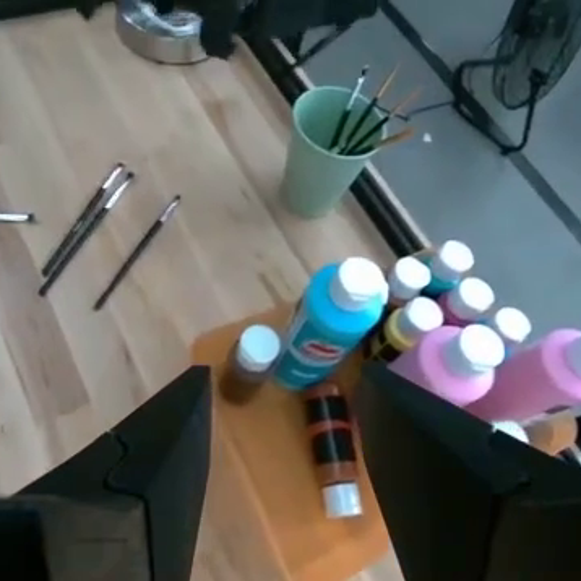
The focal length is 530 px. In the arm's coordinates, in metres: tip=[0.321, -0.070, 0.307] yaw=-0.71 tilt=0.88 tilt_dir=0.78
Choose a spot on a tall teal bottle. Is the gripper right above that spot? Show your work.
Tall teal bottle: at (346, 294)
Spot straight below the gripper: (212, 529)
Offset right in the image: about 0.067 m
Offset up in the image: about 0.114 m
Image right, in the arm's axes = (cos(yaw), sin(yaw)) = (cos(-0.71), sin(-0.71)) = (0.758, -0.652)
Image up, in the arm's axes = (-sin(yaw), cos(yaw)) = (0.652, 0.758)
Move = offset right * image right + offset up * image up = 0.067 * (0.758, -0.652) + 0.114 * (0.652, 0.758) = (0.125, 0.043) m
Goal = tip + move = (0.321, -0.070) + (0.125, 0.043) = (0.446, -0.027) m
Length of the move = sqrt(0.125^2 + 0.043^2) = 0.132 m
Lined up (within 0.02 m)? 0.132 >= 0.02, so no
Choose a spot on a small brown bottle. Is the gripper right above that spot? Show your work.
Small brown bottle: at (255, 351)
Spot straight below the gripper: (212, 529)
Offset right in the image: about 0.020 m
Offset up in the image: about 0.099 m
Image right, in the arm's axes = (cos(yaw), sin(yaw)) = (cos(-0.71), sin(-0.71)) = (0.758, -0.652)
Image up, in the arm's axes = (-sin(yaw), cos(yaw)) = (0.652, 0.758)
Move = offset right * image right + offset up * image up = 0.020 * (0.758, -0.652) + 0.099 * (0.652, 0.758) = (0.080, 0.062) m
Goal = tip + move = (0.321, -0.070) + (0.080, 0.062) = (0.401, -0.008) m
Length of the move = sqrt(0.080^2 + 0.062^2) = 0.101 m
Lined up (within 0.02 m)? 0.101 >= 0.02, so no
